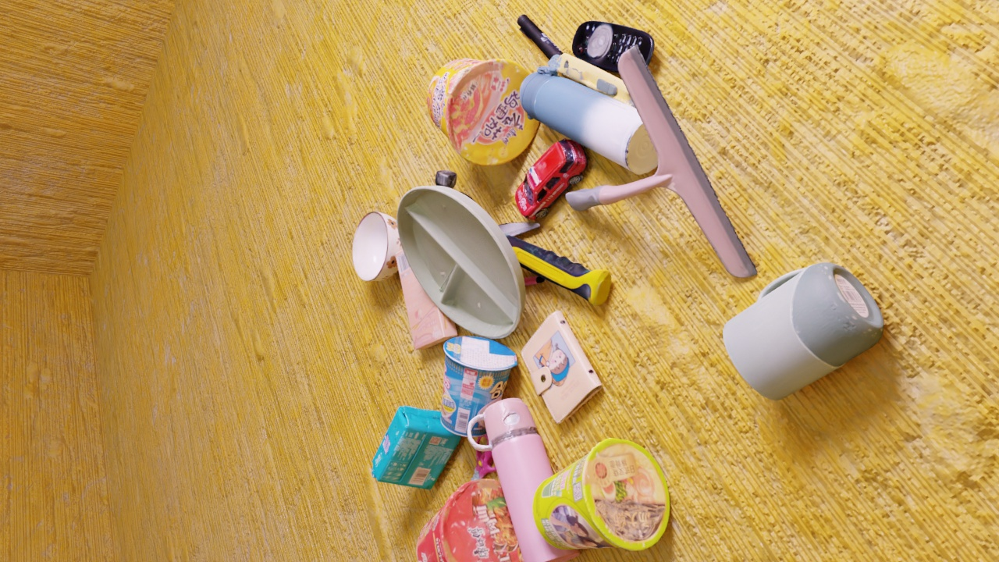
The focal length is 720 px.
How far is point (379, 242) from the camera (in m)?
1.14
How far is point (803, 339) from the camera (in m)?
0.58
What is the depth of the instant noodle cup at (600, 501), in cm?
76.6
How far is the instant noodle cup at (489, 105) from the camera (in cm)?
96.1
